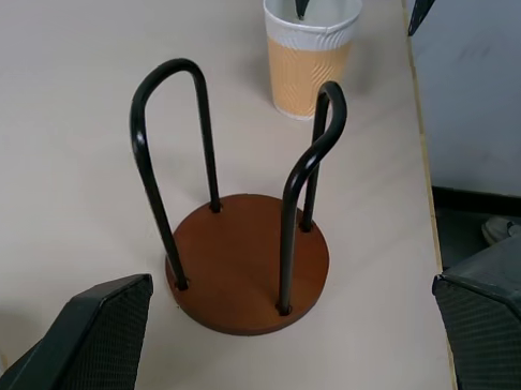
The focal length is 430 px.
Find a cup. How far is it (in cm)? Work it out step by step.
Location: (308, 48)
Opposite edges: (269, 58), (346, 58)
Span in pixels = 346 - 269 = 77 px
Physical span: about 5.8 cm
Distance from the camera = focal length * physical span / span in pixels = 430 * 5.8 / 77 = 32.4 cm
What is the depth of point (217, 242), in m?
0.28
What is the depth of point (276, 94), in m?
0.35
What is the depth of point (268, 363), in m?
0.24
